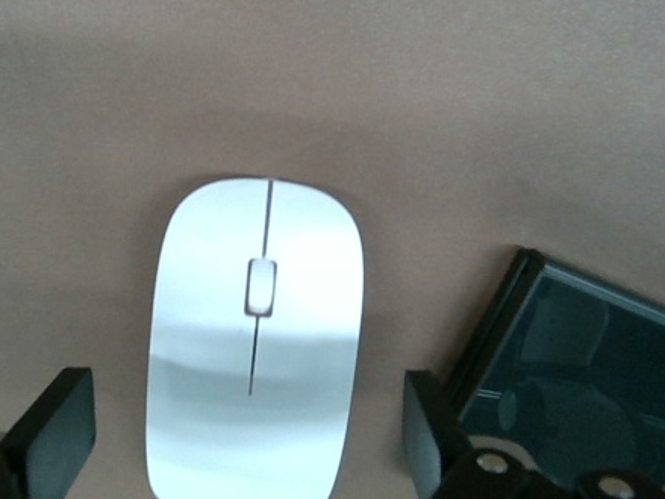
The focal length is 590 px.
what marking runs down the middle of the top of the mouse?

a thin dark line

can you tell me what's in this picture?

a silvery-white computer mouse lies on a brownish surface between two dark gripper fingers, with a dark, glossy, black-edged object at the lower right.

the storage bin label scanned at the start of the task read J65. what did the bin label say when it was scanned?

J65

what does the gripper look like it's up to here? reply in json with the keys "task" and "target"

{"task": "reaching toward an item, likely to pick it up", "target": "computer mouse"}

